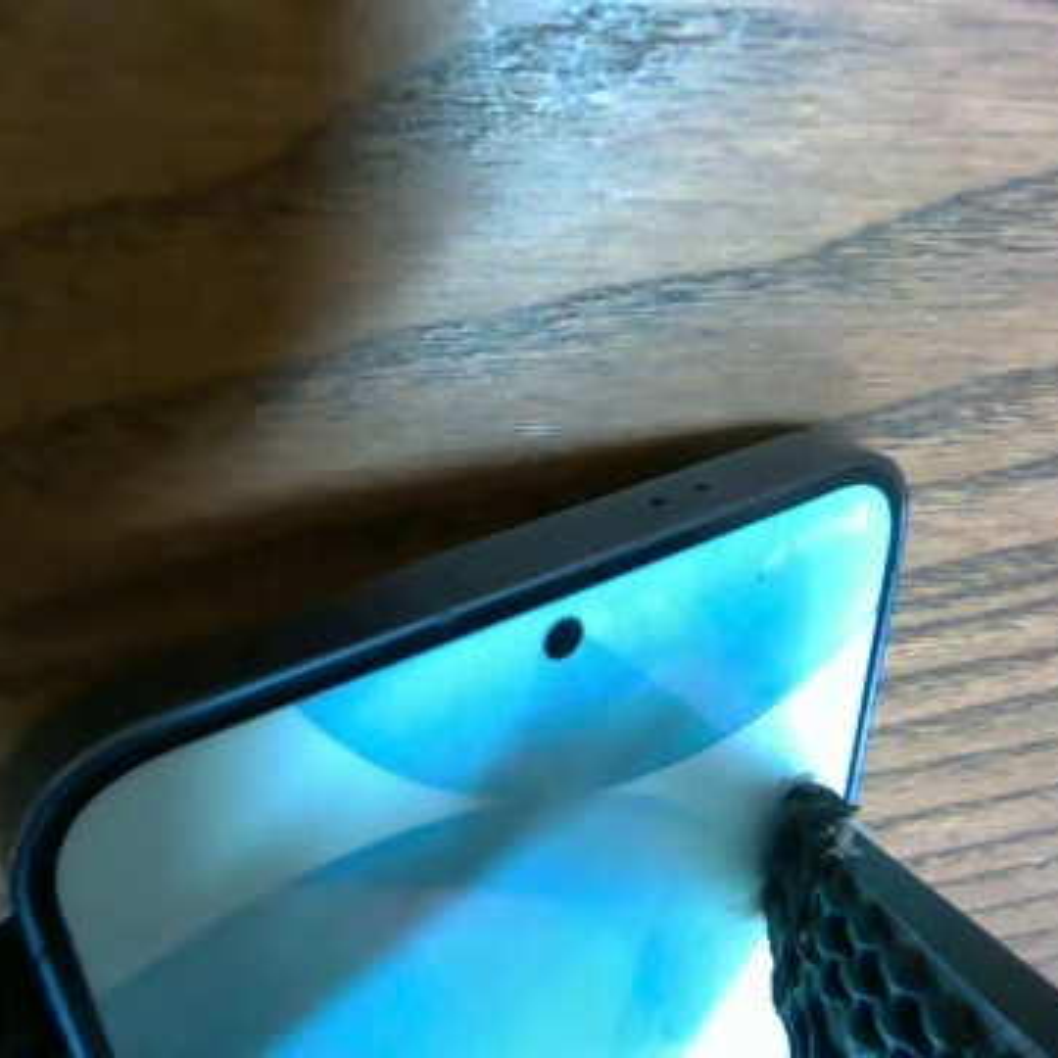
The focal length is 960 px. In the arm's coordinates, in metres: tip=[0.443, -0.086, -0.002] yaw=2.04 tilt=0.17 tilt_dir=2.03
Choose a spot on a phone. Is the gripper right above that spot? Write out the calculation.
Phone: at (389, 841)
Where the gripper would land: (437, 869)
Error right in the picture ≈ -0.005 m
Error up in the picture ≈ 0.013 m
Picture right, in the arm's axes = (cos(yaw), sin(yaw)) = (cos(2.04), sin(2.04)) = (-0.452, 0.892)
Picture up, in the arm's axes = (-sin(yaw), cos(yaw)) = (-0.892, -0.452)
Move = error right × picture right + error up × picture up = -0.005 × (-0.452, 0.892) + 0.013 × (-0.892, -0.452) = (-0.009, -0.010) m
Target = tip + move = (0.443, -0.086) + (-0.009, -0.010) = (0.434, -0.096) m
Length of the move = √((-0.009)² + (-0.010)²) = 0.013 m
Lined up (within 0.02 m)? 0.013 < 0.02, so yes
